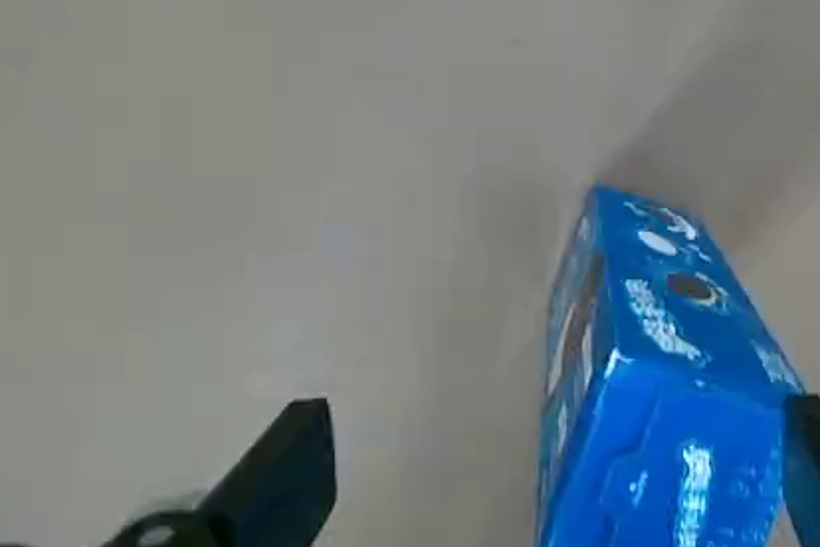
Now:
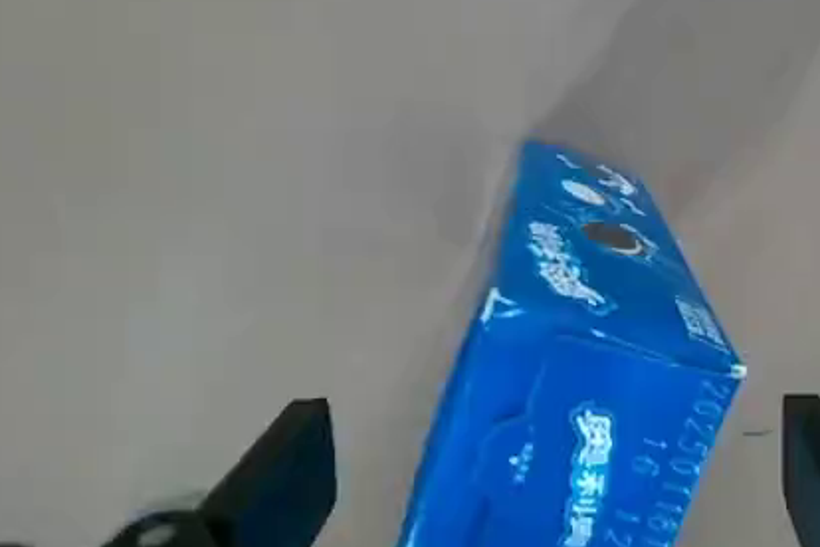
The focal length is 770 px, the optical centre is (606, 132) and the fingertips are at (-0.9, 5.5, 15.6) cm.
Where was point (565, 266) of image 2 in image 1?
[662, 322]
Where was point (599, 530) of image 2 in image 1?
[701, 542]
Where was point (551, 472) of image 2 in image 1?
[661, 496]
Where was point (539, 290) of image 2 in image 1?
[649, 348]
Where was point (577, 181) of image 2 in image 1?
[649, 230]
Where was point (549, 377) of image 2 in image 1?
[660, 418]
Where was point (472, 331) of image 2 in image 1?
[593, 382]
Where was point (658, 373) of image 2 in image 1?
[748, 414]
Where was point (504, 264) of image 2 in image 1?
[616, 324]
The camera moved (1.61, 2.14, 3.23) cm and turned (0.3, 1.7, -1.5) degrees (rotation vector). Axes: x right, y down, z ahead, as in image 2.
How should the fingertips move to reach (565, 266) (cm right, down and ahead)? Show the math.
Same point in image 1: (662, 322)
Lens distortion: small
With the camera's turn undone = (662, 322) rotated by (-0.3, -1.7, 1.5) degrees = (634, 327)
Parallax in x = 634 - 565 = 69 px
Pixels from centre = 634 - 606 = 28 px
Depth = (focal length * move right - pixels from centre * move ahead) / parallax = (770 * 1.61 - 28 * 3.23) / 69 = (1239.7 - 90.44) / 69 = 1149.26 / 69 = 16.7 cm
Right of the camera = (x - centre x) * depth / focal length = (565 - 606) * 16.7 / 770 = -0.9 cm
Down from the camera = (y - centre y) * depth / focal length = (266 - 132) * 16.7 / 770 = 2.9 cm
Offset = (right, down, depth) - fingertips = (-0.9, 2.9, 16.7) - (-0.9, 5.5, 15.6) = (0.0, -2.6, 1.1) cm
Would closing now pinch that exact spot? no
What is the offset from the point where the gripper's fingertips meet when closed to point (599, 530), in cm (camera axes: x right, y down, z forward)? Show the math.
Same point in image 1: (701, 542)
Lens distortion: small
With the camera's turn undone = (701, 542) rotated by (-0.3, -1.7, 1.5) degrees = (667, 548)
Parallax in x = 667 - 599 = 68 px
Pixels from centre = 667 - 606 = 61 px
Depth = (focal length * move right - pixels from centre * move ahead) / parallax = (770 * 1.61 - 61 * 3.23) / 68 = (1239.7 - 197.03) / 68 = 1042.67 / 68 = 15.3 cm
Right of the camera = (x - centre x) * depth / focal length = (599 - 606) * 15.3 / 770 = -0.1 cm
Down from the camera = (y - centre y) * depth / focal length = (530 - 132) * 15.3 / 770 = 7.9 cm
Offset = (right, down, depth) - fingertips = (-0.1, 7.9, 15.3) - (-0.9, 5.5, 15.6) = (0.8, 2.4, -0.3) cm
Would closing now pinch that exact spot? no
